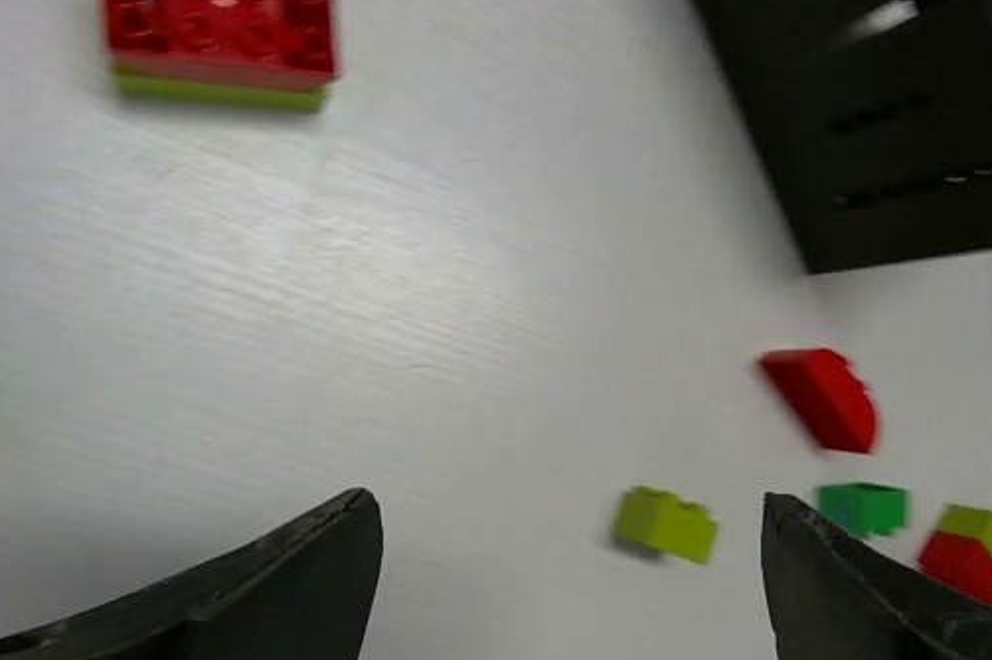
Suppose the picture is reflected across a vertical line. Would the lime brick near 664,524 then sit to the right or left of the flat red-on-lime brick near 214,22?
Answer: Left.
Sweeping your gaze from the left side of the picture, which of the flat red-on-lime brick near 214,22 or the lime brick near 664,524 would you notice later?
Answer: The lime brick.
